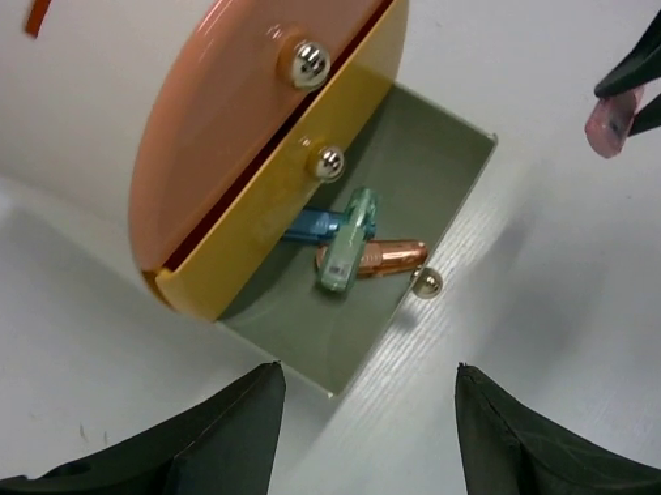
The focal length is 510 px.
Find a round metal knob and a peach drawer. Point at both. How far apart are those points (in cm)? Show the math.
Round metal knob: pixel (325, 163), depth ≈ 28.9 cm
Peach drawer: pixel (204, 281), depth ≈ 25.9 cm
Difference across the image ≈ 9.0 cm
Depth difference = 28.9 - 25.9 = 3.0 cm
Straight-line distance = √(difference across the image² + depth difference²) = √(9.0² + 3.0²) = 9.5 cm
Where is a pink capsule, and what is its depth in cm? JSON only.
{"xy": [610, 120], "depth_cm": 29.8}
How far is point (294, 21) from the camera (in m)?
0.21
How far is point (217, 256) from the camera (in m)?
0.26
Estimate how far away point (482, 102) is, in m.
0.48
